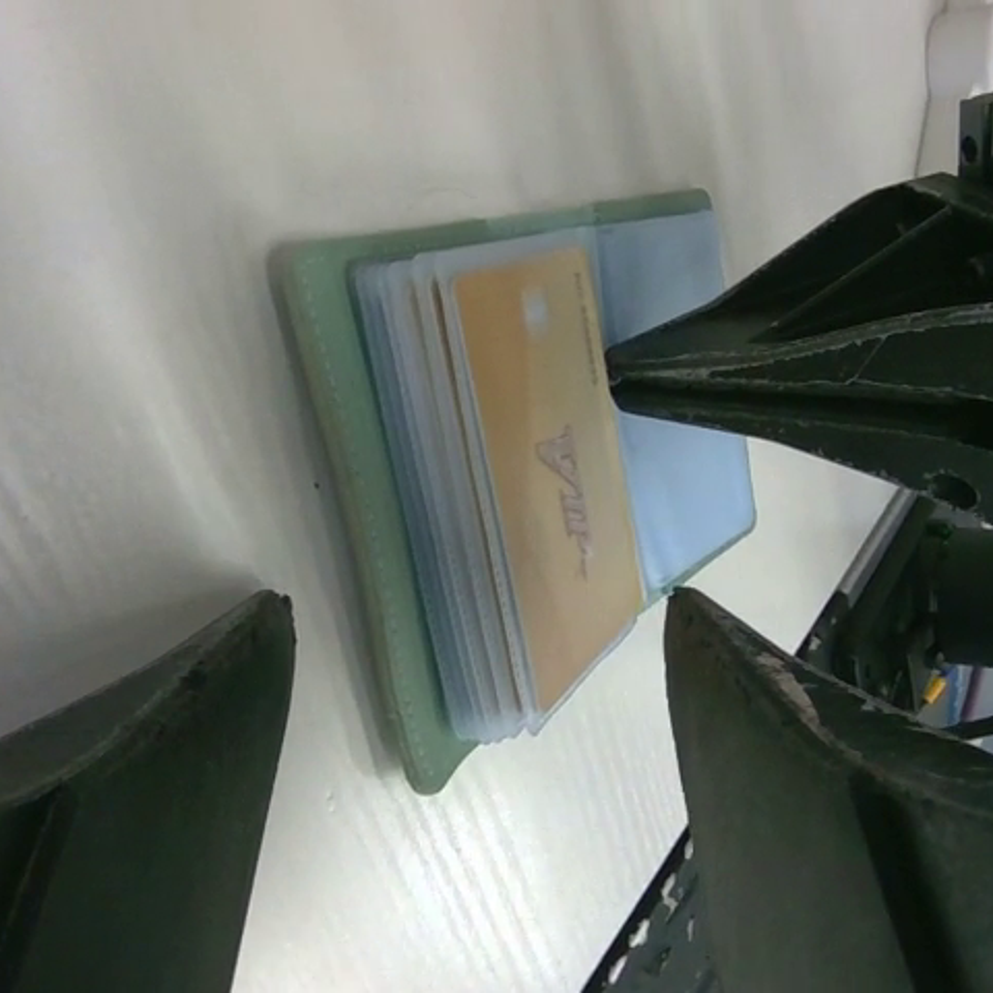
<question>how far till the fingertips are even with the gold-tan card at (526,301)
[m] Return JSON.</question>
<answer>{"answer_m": 0.059}</answer>
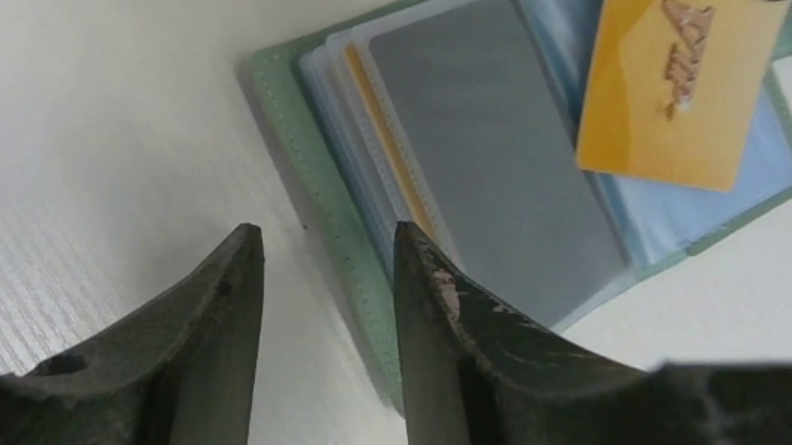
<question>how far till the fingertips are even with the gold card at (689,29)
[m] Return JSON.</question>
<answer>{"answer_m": 0.060}</answer>
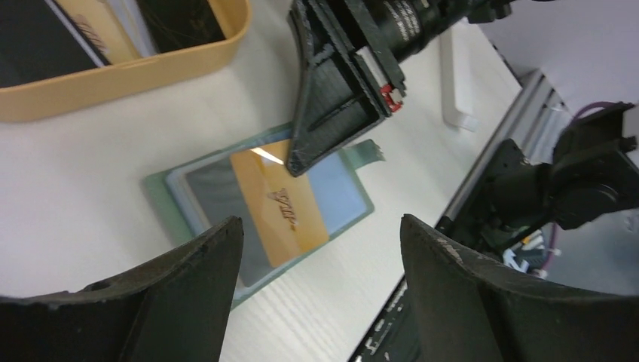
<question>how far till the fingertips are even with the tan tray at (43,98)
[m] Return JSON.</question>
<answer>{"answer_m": 0.068}</answer>
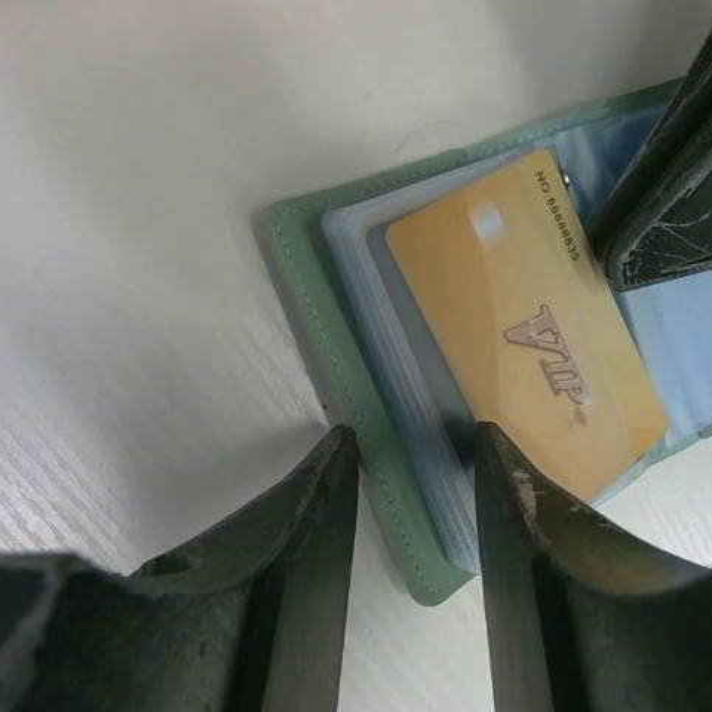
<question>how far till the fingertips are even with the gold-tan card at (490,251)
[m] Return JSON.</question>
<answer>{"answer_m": 0.037}</answer>
